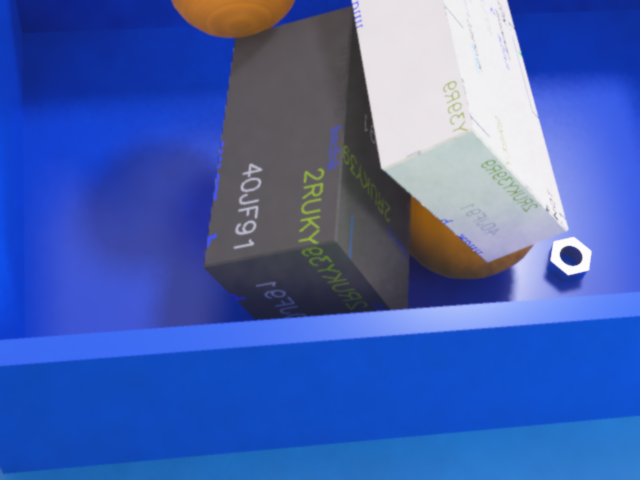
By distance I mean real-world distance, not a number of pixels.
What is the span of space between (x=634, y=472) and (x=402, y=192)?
0.174 metres

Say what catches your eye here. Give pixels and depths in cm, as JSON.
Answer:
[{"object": "box", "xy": [305, 180], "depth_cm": 48.3}]

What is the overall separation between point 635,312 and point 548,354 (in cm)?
4.2

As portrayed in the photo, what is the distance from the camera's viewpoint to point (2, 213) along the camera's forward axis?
50.7 centimetres

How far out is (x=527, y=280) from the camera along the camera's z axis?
604 millimetres

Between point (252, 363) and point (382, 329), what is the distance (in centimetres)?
5.2

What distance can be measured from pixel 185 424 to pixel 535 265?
0.682 ft

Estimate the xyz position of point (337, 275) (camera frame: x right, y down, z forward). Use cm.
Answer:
(0.7, 1.4, 48.1)

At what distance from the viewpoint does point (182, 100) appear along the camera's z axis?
25.13 inches

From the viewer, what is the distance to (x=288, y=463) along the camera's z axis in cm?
54.7

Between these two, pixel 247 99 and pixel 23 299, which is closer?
pixel 247 99

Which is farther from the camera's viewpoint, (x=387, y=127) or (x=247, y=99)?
(x=247, y=99)

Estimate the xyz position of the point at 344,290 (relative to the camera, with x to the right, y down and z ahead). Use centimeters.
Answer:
(1.0, 2.1, 49.1)

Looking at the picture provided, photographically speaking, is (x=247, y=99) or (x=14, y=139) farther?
(x=14, y=139)

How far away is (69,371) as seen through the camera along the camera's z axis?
44.3 centimetres

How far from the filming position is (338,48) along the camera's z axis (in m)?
0.515

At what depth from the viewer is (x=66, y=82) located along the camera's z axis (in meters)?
0.637

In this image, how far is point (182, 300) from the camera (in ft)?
1.902
